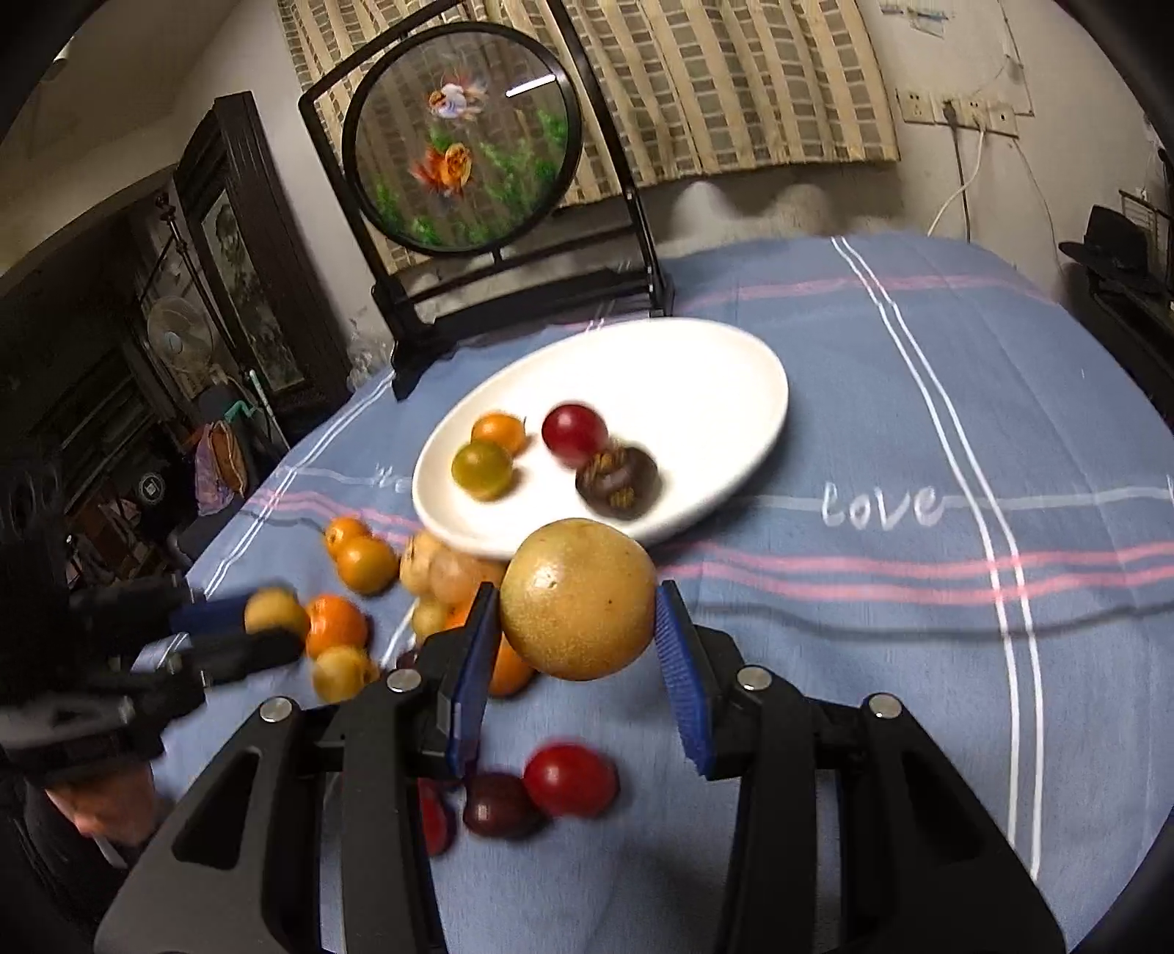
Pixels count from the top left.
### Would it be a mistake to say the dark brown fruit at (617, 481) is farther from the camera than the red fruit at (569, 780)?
no

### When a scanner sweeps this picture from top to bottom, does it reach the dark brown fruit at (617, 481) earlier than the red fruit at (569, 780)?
yes

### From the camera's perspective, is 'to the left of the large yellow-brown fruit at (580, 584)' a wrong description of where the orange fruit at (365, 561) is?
no

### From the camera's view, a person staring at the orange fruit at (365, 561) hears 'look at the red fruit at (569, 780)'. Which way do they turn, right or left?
right

